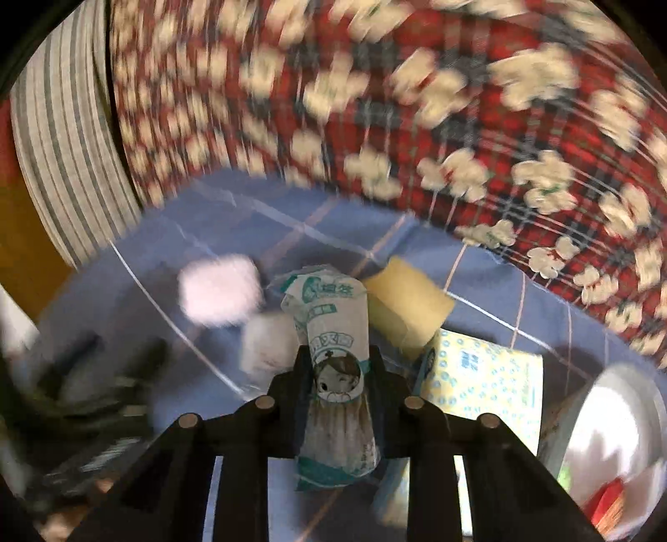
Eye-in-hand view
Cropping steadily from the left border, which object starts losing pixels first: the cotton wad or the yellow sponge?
the cotton wad
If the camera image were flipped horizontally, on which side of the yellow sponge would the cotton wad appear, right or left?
right
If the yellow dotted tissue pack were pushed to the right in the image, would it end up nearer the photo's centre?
no
